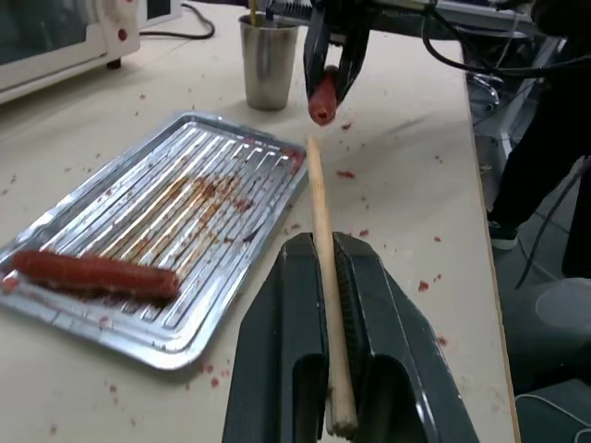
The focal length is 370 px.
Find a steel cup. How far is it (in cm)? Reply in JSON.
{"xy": [270, 47], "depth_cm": 35.5}
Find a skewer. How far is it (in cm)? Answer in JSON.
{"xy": [320, 212], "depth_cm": 10.2}
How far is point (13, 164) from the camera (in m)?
0.29
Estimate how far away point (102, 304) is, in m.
0.20
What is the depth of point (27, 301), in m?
0.19
